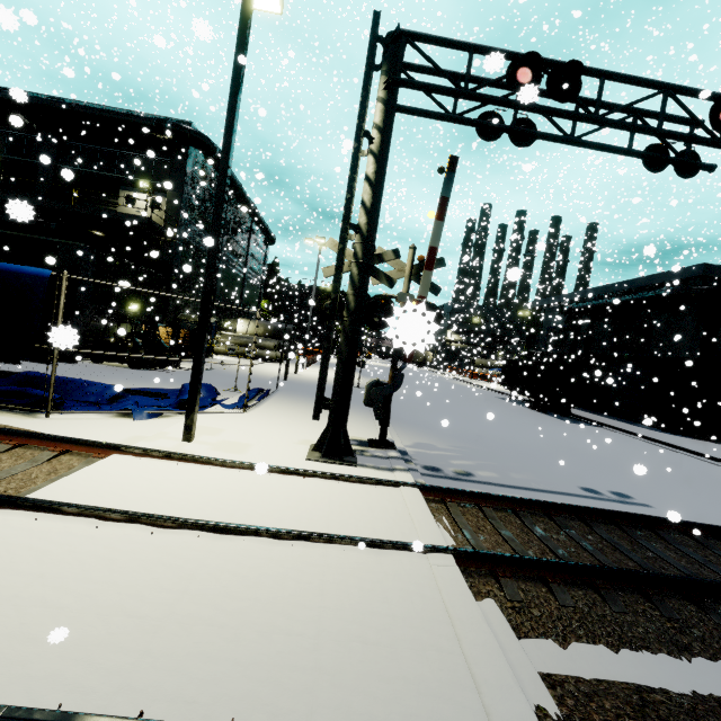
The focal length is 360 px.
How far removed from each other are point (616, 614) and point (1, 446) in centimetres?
907

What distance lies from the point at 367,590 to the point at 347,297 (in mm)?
5405

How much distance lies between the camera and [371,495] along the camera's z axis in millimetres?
6078

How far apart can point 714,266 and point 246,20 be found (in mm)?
27997

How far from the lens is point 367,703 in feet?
8.21

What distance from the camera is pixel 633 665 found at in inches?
141

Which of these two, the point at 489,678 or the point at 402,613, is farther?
the point at 402,613

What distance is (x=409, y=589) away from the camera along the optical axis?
379 centimetres

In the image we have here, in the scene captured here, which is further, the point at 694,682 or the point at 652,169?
the point at 652,169

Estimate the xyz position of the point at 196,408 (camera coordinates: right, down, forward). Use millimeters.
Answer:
(-3343, 976, 7352)

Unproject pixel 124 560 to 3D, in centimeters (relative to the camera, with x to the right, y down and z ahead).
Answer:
(-233, 198, 356)

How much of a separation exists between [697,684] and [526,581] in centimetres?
161

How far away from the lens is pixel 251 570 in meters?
3.70

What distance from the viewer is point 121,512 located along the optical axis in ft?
13.7

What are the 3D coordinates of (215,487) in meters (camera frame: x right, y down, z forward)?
(-2.20, 1.93, 5.48)

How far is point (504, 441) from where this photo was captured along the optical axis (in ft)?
45.0

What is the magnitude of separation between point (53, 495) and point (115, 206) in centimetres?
2501

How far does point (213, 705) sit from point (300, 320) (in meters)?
65.8

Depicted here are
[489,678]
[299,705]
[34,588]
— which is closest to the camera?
[299,705]

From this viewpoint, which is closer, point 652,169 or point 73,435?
point 73,435

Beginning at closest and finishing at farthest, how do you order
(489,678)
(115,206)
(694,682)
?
(489,678), (694,682), (115,206)

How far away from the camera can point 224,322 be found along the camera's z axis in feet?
117

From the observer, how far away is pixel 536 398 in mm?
27469
